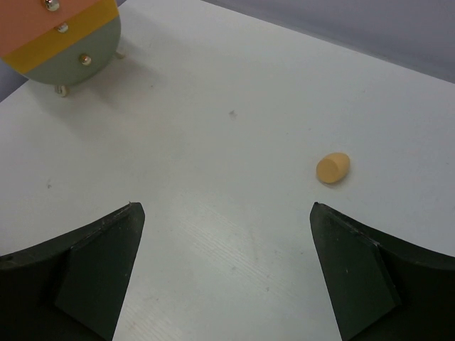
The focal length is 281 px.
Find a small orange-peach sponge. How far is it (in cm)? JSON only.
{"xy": [333, 168], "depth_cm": 40.5}
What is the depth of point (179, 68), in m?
0.594
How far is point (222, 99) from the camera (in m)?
0.538
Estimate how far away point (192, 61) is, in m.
0.600
